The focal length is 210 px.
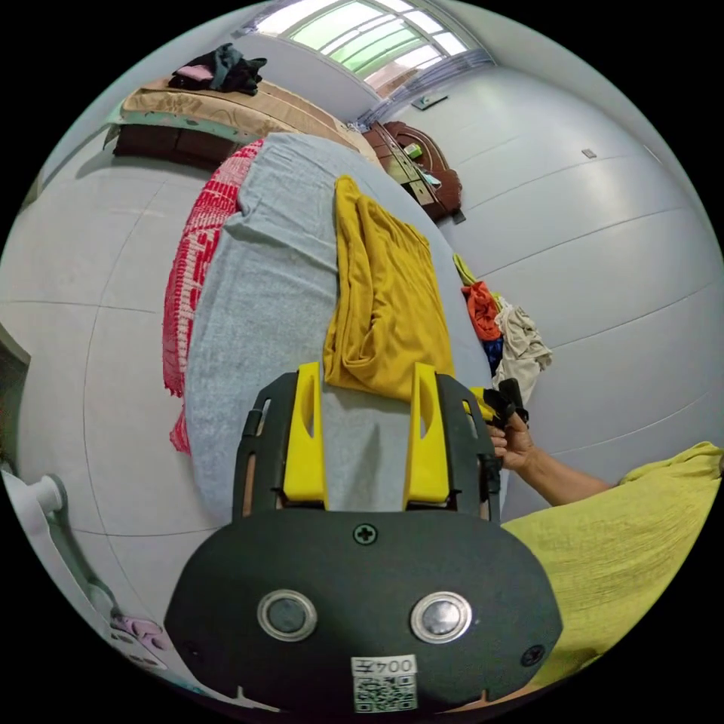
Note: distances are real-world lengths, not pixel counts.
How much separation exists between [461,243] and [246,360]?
177.3cm

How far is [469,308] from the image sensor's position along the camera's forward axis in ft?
2.842

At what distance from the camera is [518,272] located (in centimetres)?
111.5

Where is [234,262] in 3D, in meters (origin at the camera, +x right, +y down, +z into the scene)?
(-0.123, -0.101, 0.164)

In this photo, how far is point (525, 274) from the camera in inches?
42.68

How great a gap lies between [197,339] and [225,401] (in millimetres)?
52

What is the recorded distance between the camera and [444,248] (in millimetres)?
925

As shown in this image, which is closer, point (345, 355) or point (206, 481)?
point (206, 481)

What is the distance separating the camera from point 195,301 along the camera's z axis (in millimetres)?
136

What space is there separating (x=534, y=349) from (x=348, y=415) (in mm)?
960

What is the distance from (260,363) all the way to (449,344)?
43.9 cm

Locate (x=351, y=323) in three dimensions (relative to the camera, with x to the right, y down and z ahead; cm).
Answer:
(-1.6, -5.2, 23.9)

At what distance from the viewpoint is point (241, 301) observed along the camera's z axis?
16.6 centimetres

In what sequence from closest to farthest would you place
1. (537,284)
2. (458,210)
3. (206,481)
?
(206,481), (537,284), (458,210)

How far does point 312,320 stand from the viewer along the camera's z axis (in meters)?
0.222

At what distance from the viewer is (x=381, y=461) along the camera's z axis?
24.6 cm

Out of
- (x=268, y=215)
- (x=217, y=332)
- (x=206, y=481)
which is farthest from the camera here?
(x=268, y=215)

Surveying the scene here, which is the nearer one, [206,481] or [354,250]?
[206,481]

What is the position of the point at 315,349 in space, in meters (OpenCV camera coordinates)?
(-0.051, -0.021, 0.216)

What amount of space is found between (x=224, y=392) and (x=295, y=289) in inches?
5.12

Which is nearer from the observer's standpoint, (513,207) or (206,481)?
(206,481)

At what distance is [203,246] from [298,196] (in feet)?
0.628

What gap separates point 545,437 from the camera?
0.992 metres
